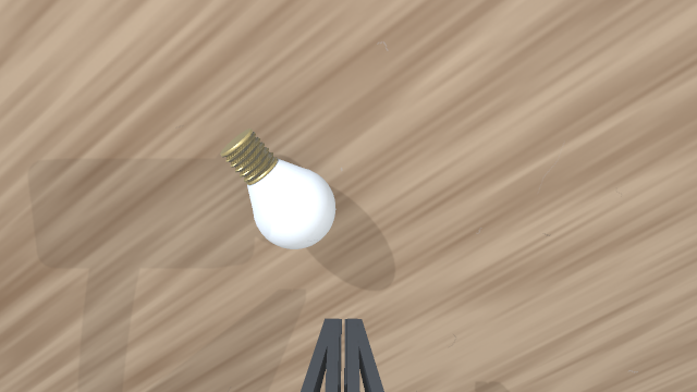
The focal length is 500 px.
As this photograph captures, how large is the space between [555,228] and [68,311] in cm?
17.9

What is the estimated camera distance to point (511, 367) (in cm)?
20.1

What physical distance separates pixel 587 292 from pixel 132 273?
0.539ft

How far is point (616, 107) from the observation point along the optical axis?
15.1 centimetres

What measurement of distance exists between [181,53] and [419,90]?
70 mm

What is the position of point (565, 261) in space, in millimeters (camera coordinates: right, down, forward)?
(76, 23, 177)

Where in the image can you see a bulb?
(282,194)

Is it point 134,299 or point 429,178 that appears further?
point 134,299

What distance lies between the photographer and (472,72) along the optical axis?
14.6 centimetres

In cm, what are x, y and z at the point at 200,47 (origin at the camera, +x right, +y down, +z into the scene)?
(-4.2, -4.2, 14.3)

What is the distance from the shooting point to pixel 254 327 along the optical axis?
191 millimetres

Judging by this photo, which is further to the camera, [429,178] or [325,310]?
[325,310]

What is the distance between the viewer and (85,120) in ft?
0.502

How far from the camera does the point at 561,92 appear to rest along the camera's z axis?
149mm

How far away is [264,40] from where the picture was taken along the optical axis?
0.142 metres

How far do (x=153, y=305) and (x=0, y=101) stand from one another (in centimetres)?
8.4

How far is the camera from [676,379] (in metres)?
0.204

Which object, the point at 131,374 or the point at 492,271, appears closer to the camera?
the point at 492,271
